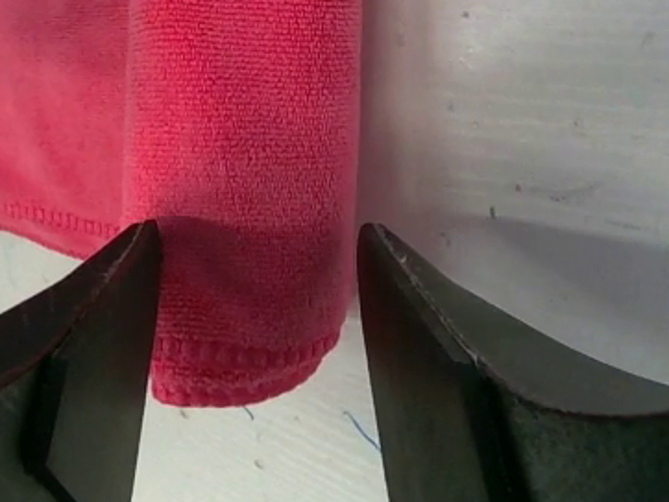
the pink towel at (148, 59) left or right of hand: left
